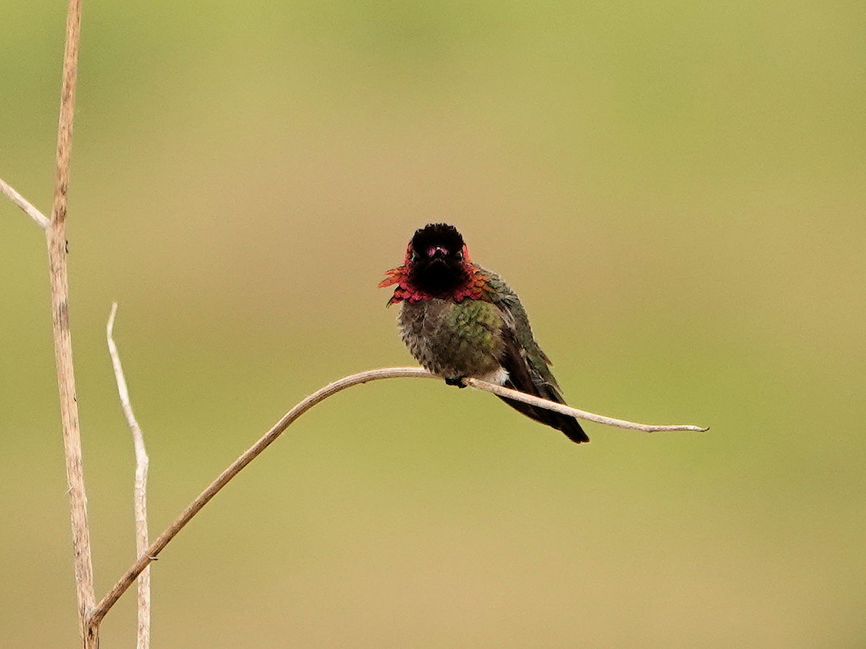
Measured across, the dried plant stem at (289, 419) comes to 0.1 inches.
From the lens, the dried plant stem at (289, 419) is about 19.8 inches away.
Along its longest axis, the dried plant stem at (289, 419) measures 7.3 inches.
